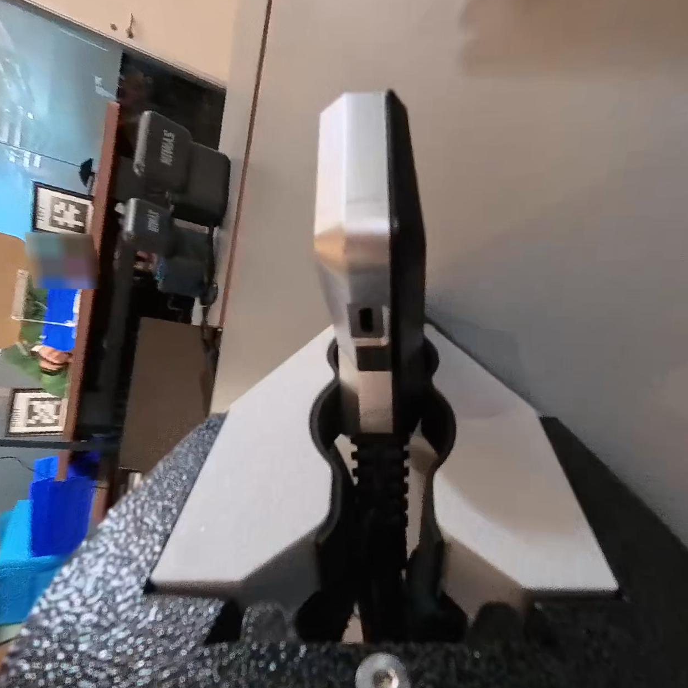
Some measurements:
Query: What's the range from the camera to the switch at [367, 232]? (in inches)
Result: 2.8
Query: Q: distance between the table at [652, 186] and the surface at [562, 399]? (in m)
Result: 0.051
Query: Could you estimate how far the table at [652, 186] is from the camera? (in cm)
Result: 9.4
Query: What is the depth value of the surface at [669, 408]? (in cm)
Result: 8.3
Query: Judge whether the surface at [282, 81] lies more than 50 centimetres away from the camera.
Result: Nope.
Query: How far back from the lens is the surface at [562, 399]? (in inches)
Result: 4.1
